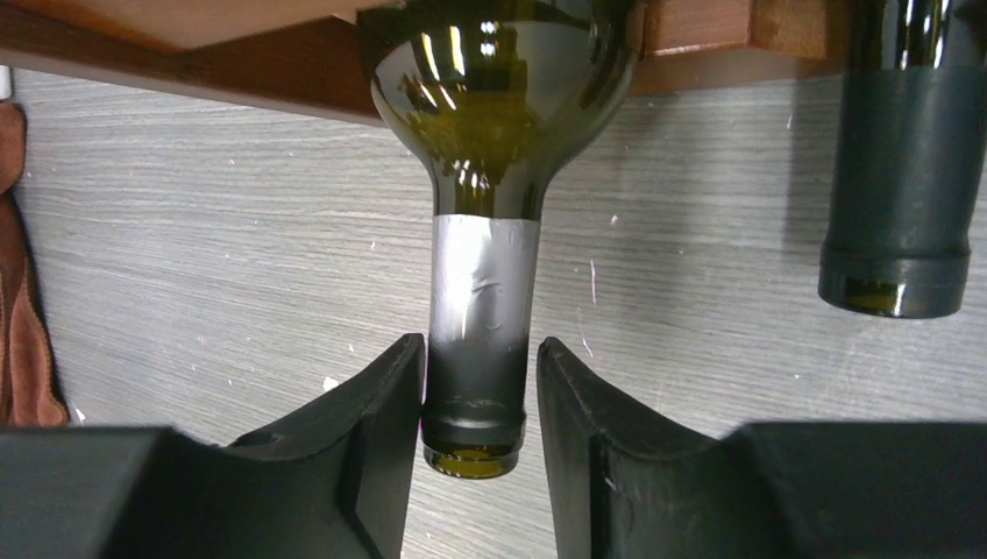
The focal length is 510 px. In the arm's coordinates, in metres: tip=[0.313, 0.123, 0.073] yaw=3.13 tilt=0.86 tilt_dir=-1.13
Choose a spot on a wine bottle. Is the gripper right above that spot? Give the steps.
Wine bottle: pixel (502, 92)
Spot straight below the gripper: (477, 346)
Gap right in the image ≈ 0.021 m
Gap up in the image ≈ 0.063 m
Image right, in the arm's axes = (cos(yaw), sin(yaw)) = (cos(3.13), sin(3.13)) = (-1.000, 0.012)
Image up, in the arm's axes = (-sin(yaw), cos(yaw)) = (-0.012, -1.000)
Move = gap right · image right + gap up · image up = 0.021 · (-1.000, 0.012) + 0.063 · (-0.012, -1.000) = (-0.022, -0.063) m
Goal = tip + move = (0.313, 0.123) + (-0.022, -0.063) = (0.291, 0.060) m
Length of the move = √((-0.022)² + (-0.063)²) = 0.067 m
Lined up (within 0.02 m)? 0.067 ≥ 0.02, so no
